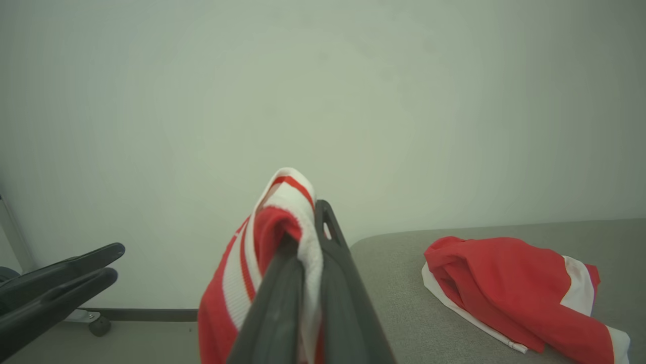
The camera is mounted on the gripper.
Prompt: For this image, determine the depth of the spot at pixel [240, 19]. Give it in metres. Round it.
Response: 0.50 m

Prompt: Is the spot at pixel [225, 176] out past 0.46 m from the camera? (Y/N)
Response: Y

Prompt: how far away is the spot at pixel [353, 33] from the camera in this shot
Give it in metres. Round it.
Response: 0.51 m

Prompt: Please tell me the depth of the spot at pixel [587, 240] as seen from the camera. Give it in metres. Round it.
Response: 0.51 m

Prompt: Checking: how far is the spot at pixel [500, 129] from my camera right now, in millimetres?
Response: 556 mm

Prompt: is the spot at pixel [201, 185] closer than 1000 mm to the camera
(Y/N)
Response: Y

